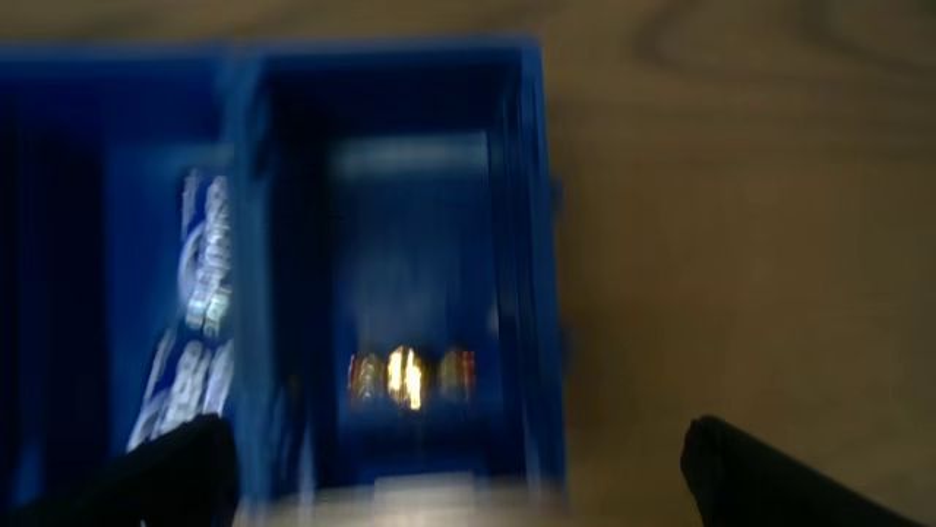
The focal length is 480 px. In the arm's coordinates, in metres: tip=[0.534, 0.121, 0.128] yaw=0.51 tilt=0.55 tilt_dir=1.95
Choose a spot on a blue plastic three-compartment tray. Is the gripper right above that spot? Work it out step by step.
Blue plastic three-compartment tray: pixel (534, 264)
Spot straight below the gripper: (445, 345)
Offset right in the image ≈ 0.025 m
Offset up in the image ≈ 0.035 m
Image right, in the arm's axes = (cos(yaw), sin(yaw)) = (cos(0.51), sin(0.51)) = (0.873, 0.488)
Image up, in the arm's axes = (-sin(yaw), cos(yaw)) = (-0.488, 0.873)
Move = offset right × image right + offset up × image up = 0.025 × (0.873, 0.488) + 0.035 × (-0.488, 0.873) = (0.005, 0.043) m
New position = tip + move = (0.534, 0.121) + (0.005, 0.043) = (0.539, 0.164) m
Length of the move = √(0.005² + 0.043²) = 0.043 m
Lined up (within 0.02 m)? 0.043 ≥ 0.02, so no
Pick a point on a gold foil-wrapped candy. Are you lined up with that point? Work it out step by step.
Gold foil-wrapped candy: pixel (411, 375)
Spot straight below the gripper: (445, 345)
Offset right in the image ≈ -0.016 m
Offset up in the image ≈ -0.014 m
Image right, in the arm's axes = (cos(yaw), sin(yaw)) = (cos(0.51), sin(0.51)) = (0.873, 0.488)
Image up, in the arm's axes = (-sin(yaw), cos(yaw)) = (-0.488, 0.873)
Move = offset right × image right + offset up × image up = -0.016 × (0.873, 0.488) + (-0.014) × (-0.488, 0.873) = (-0.007, -0.020) m
New position = tip + move = (0.534, 0.121) + (-0.007, -0.020) = (0.527, 0.101) m
Length of the move = √((-0.007)² + (-0.020)²) = 0.021 m
Lined up (within 0.02 m)? 0.021 ≥ 0.02, so no
